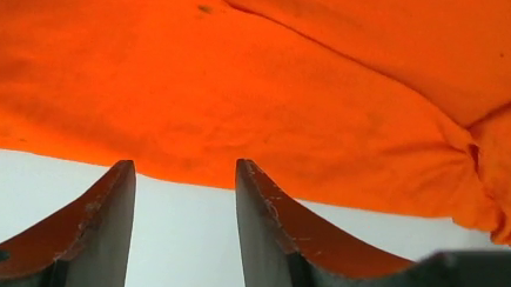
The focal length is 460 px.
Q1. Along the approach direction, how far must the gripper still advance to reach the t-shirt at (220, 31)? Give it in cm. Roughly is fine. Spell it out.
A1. ten centimetres

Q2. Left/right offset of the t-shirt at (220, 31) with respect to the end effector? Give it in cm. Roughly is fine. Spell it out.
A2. two centimetres to the right

